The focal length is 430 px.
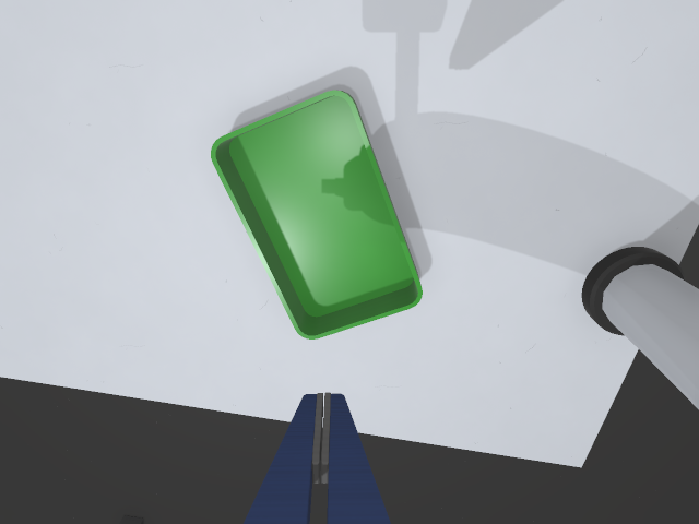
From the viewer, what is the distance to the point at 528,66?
1.212ft

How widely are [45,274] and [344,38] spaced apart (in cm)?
38.6

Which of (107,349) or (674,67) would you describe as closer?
(674,67)

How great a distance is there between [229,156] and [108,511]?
1619 millimetres

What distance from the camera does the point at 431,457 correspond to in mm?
1355

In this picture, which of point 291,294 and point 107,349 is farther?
point 107,349

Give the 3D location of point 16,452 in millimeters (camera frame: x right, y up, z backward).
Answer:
(-1079, -618, -1410)

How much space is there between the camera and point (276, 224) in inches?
16.75

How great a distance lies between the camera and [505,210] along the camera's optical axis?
41.5 cm

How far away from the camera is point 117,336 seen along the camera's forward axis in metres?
0.48

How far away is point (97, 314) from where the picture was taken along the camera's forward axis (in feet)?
1.55

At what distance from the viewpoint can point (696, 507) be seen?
1.39m

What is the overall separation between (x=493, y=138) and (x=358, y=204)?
13.5 cm

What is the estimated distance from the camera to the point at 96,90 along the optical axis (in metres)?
0.39

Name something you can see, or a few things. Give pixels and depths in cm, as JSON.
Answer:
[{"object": "tray", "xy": [319, 215], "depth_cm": 42.1}]

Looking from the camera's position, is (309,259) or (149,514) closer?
(309,259)

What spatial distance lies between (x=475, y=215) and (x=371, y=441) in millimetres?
1101

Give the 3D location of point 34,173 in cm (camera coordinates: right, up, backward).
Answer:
(-30.3, 8.6, -41.9)
